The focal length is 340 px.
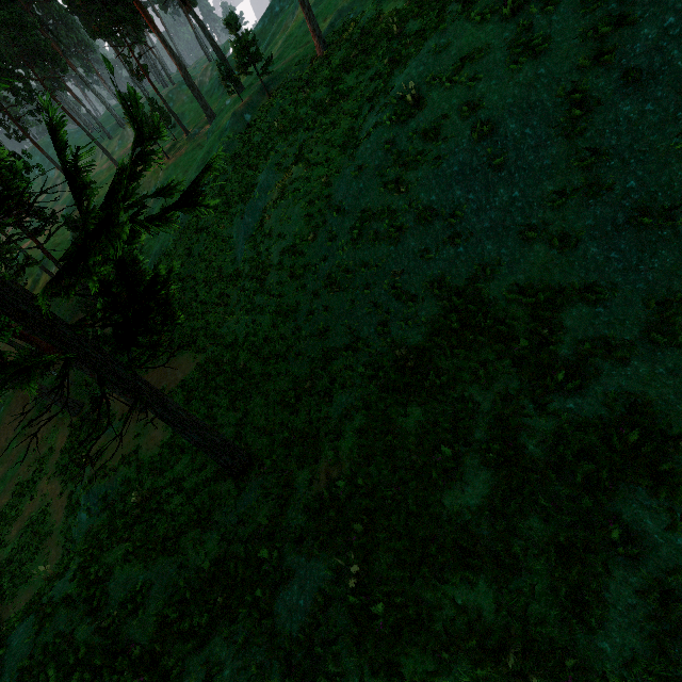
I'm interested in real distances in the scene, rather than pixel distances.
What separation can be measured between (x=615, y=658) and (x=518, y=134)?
1155 cm

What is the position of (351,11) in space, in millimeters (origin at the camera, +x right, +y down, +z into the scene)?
(849, -27656, 28594)

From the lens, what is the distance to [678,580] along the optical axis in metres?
5.14

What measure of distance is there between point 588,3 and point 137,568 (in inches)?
817

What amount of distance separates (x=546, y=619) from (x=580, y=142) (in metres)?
10.6

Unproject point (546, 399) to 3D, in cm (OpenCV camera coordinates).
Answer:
(466, 132, 774)

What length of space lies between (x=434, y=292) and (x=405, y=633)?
8526mm

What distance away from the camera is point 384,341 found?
38.5ft

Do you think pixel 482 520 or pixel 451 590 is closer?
pixel 451 590

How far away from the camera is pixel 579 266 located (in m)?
8.73

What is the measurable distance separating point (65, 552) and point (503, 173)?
91.8 ft

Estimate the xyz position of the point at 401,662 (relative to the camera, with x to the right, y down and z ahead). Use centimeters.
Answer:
(104, 555, 589)

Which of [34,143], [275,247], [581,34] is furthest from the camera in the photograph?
[34,143]

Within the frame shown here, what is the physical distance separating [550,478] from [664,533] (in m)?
1.67

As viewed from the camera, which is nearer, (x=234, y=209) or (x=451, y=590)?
(x=451, y=590)

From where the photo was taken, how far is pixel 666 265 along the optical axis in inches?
303

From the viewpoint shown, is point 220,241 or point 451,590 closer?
point 451,590

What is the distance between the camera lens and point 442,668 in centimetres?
553

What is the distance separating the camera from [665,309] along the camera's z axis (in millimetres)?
7504

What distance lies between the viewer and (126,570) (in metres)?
10.7

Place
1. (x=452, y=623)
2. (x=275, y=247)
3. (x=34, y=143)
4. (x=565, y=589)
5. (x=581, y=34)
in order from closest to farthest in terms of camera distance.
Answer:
(x=565, y=589) → (x=452, y=623) → (x=581, y=34) → (x=275, y=247) → (x=34, y=143)

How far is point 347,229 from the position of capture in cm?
1462

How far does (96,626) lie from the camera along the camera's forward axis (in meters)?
9.10
